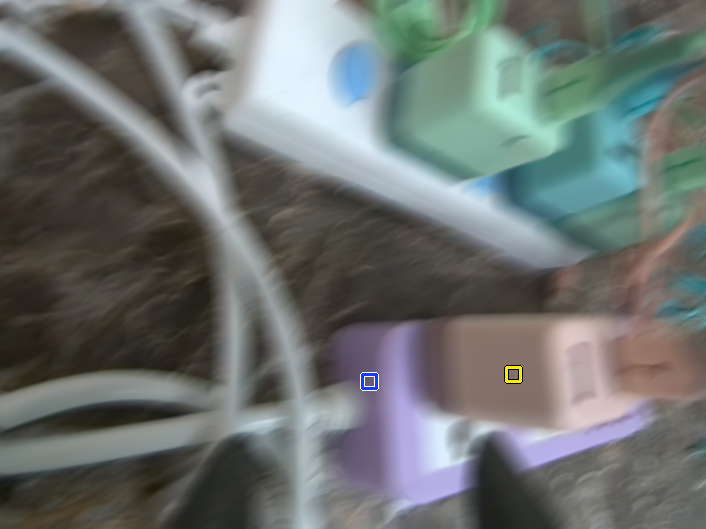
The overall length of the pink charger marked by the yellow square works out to 0.053 m.
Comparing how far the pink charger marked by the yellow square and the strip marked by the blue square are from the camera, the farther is the strip.
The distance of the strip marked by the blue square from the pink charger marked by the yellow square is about 0.045 m.
